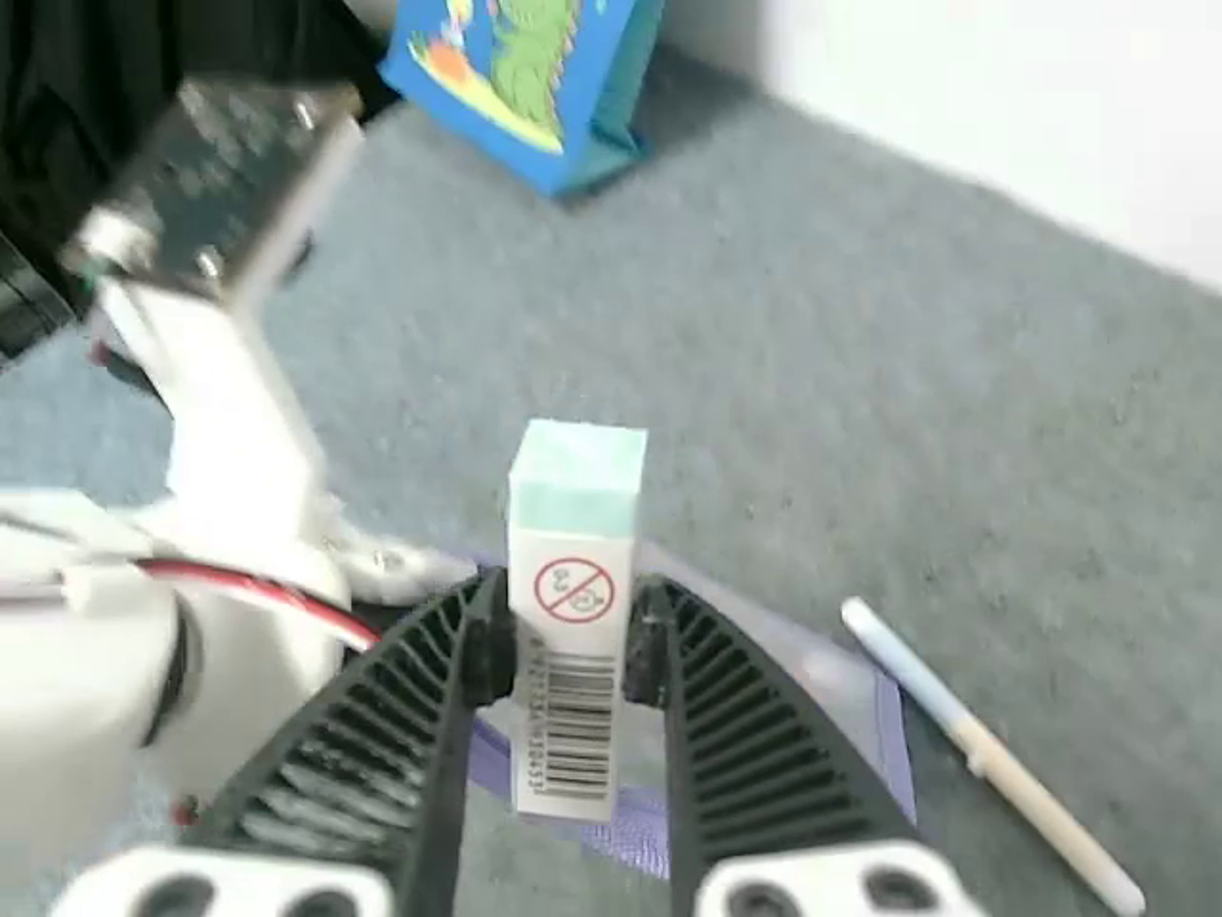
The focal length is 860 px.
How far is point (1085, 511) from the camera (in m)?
0.39
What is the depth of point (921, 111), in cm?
49.4
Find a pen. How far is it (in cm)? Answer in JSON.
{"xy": [984, 753], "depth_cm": 32.8}
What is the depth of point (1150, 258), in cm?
45.2
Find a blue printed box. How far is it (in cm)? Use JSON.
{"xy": [535, 77], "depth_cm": 54.7}
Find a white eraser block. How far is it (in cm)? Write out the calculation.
Position in the image: (571, 660)
Edge pixels: (516, 617), (626, 626)
Size in pixels = sqrt((626 - 516)^2 + (626 - 617)^2) = 110 px
True size: about 1.6 cm
Distance from the camera = focal length * true size / size in pixels = 860 * 1.6 / 110 = 12.5 cm
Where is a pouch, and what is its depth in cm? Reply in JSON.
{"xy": [850, 686], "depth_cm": 35.3}
